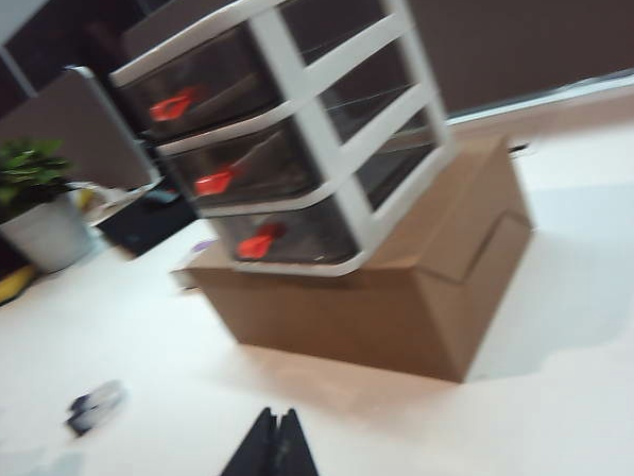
- the spot at pixel x=219, y=443 camera range: 35.6 centimetres
- the drawer at pixel x=268, y=147 camera distance: 26.4 centimetres
- distance between the drawer at pixel x=268, y=147 and the spot at pixel x=540, y=189: 30.9 centimetres
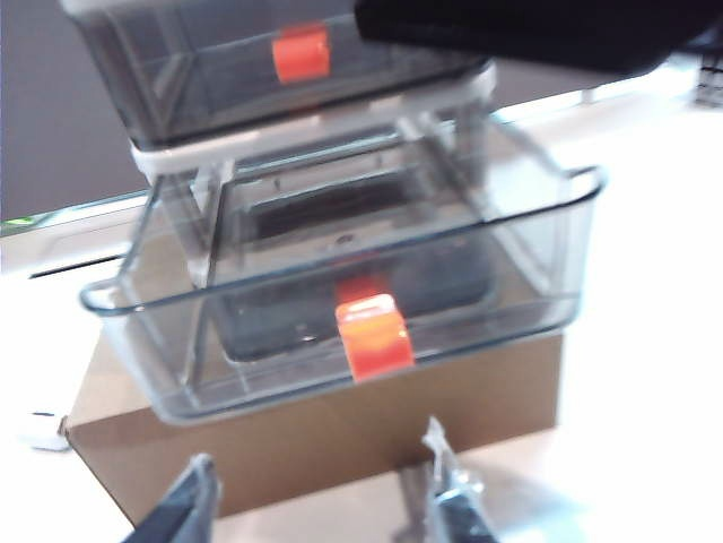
- the spot at pixel x=407, y=467 camera range: 28.9 centimetres
- the spot at pixel x=24, y=393 camera distance: 41.5 centimetres
- distance between the spot at pixel x=681, y=223 and the spot at pixel x=24, y=393: 57.0 centimetres
